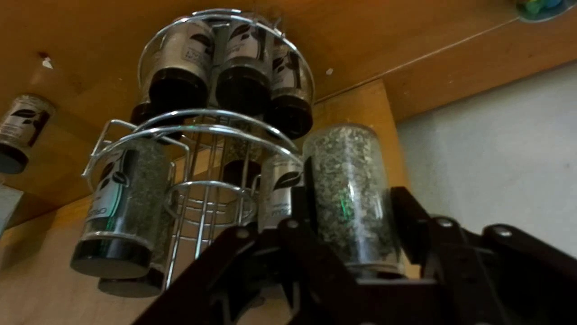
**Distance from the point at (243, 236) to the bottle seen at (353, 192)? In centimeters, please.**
6.3 centimetres

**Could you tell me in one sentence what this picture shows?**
A black gripper is at a clear jar of dried green flakes beside a silver wire rack holding several dark-lidded spice jars, with wooden surfaces around them.

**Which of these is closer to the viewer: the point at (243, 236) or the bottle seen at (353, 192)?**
the point at (243, 236)

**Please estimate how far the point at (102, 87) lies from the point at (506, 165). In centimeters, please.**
48.1 centimetres

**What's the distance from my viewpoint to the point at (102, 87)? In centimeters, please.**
39.8 centimetres

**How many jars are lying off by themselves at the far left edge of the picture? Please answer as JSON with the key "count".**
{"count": 1}

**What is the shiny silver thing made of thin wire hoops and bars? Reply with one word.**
Rack

